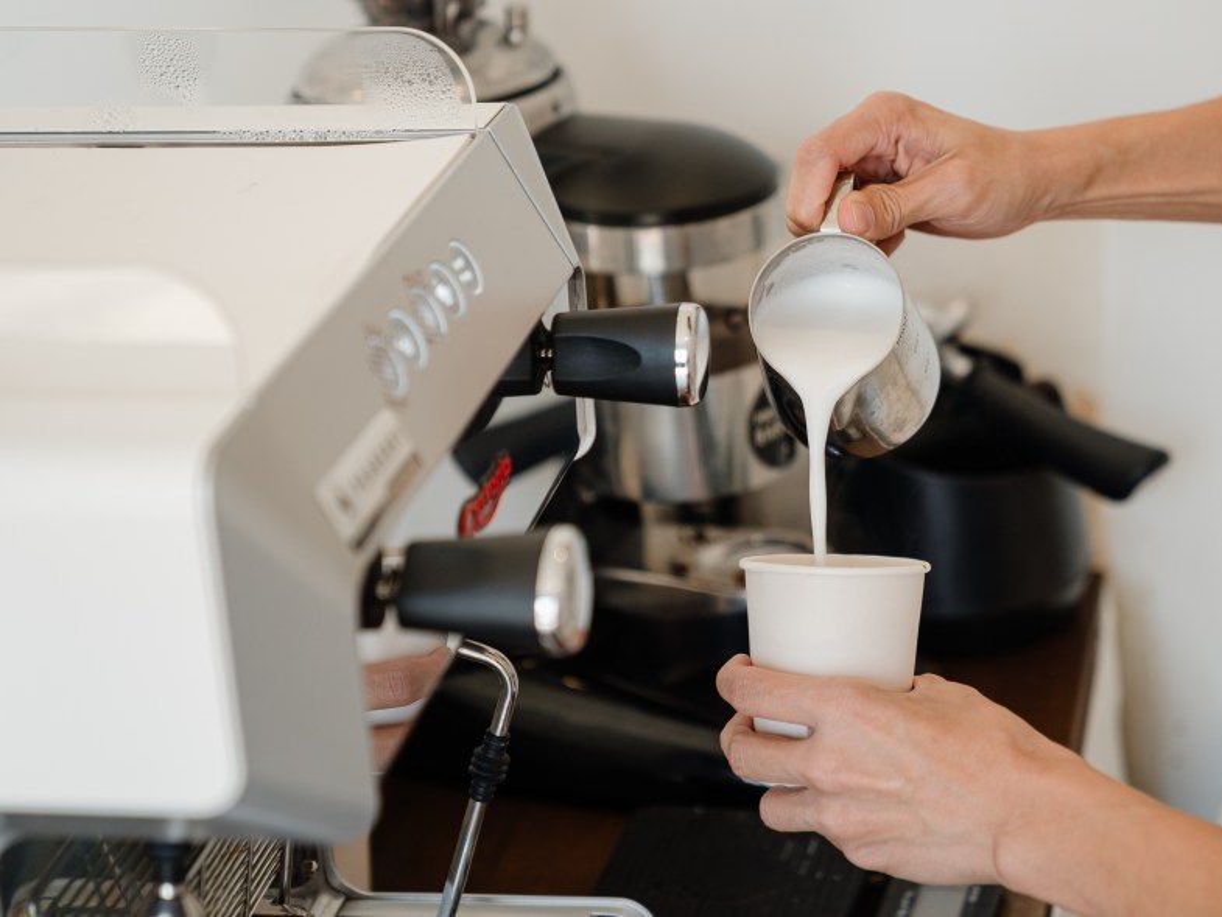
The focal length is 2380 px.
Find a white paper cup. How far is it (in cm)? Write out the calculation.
Position in the image: (835, 618)
Edge pixels: (747, 625), (917, 612)
Apparent size = sqrt((917 - 747)^2 + (625 - 612)^2) = 170 px
True size ≈ 7.4 cm
Depth = focal length * true size / apparent size = 2380 * 7.4 / 170 = 103.6 cm
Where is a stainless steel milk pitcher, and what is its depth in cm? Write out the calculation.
Position in the image: (881, 385)
Edge pixels: (832, 193), (891, 449)
Apparent size = sqrt((891 - 832)^2 + (449 - 193)^2) = 263 px
True size ≈ 12.8 cm
Depth = focal length * true size / apparent size = 2380 * 12.8 / 263 = 115.8 cm
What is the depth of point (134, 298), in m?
0.833
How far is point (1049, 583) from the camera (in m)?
1.595
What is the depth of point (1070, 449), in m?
1.521
